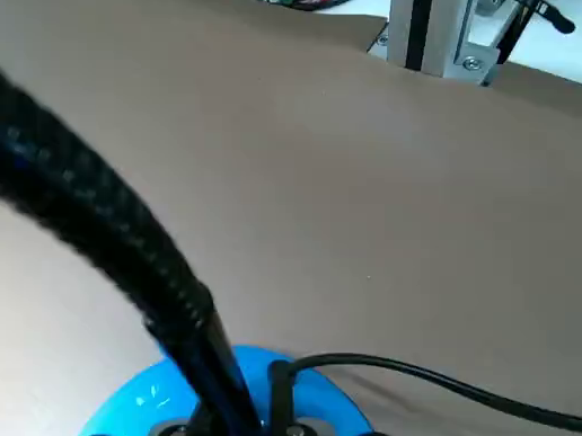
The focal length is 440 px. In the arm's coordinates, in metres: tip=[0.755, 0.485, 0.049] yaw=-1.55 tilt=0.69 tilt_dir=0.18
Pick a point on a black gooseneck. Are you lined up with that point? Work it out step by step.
Black gooseneck: pixel (84, 212)
Spot straight below the gripper: (253, 394)
Offset right in the picture ≈ 0.003 m
Offset up in the picture ≈ -0.006 m, ignoring height (the point only appears above the landing spot because of the viewpoint)
Picture right, in the arm's axes = (cos(yaw), sin(yaw)) = (cos(-1.55), sin(-1.55)) = (0.021, -1.000)
Picture up, in the arm's axes = (-sin(yaw), cos(yaw)) = (1.000, 0.021)
Move = offset right × picture right + offset up × picture up = 0.003 × (0.021, -1.000) + (-0.006) × (1.000, 0.021) = (-0.006, -0.003) m
New position = tip + move = (0.755, 0.485) + (-0.006, -0.003) = (0.749, 0.482) m
Distance to move = √((-0.006)² + (-0.003)²) = 0.007 m
Lined up (within 0.02 m)? 0.007 < 0.02, so yes
